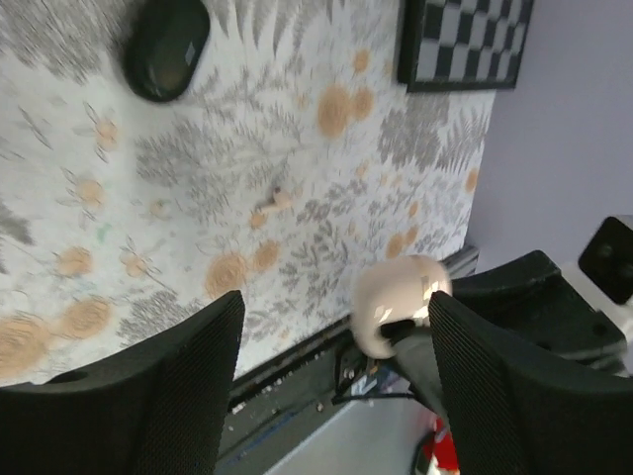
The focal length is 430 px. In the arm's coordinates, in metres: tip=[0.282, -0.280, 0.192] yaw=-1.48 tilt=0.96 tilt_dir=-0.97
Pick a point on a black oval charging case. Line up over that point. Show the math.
Black oval charging case: at (171, 29)
Spot straight below the gripper: (104, 187)
Gap right in the picture ≈ 0.045 m
Gap up in the picture ≈ 0.084 m
Picture right, in the arm's axes = (cos(yaw), sin(yaw)) = (cos(-1.48), sin(-1.48)) = (0.091, -0.996)
Picture up, in the arm's axes = (-sin(yaw), cos(yaw)) = (0.996, 0.091)
Move = gap right × picture right + gap up × picture up = 0.045 × (0.091, -0.996) + 0.084 × (0.996, 0.091) = (0.088, -0.037) m
Target = tip + move = (0.282, -0.280) + (0.088, -0.037) = (0.370, -0.317) m
Length of the move = √(0.088² + (-0.037)²) = 0.095 m
Lined up before moving (within 0.02 m)? 0.095 ≥ 0.02, so no
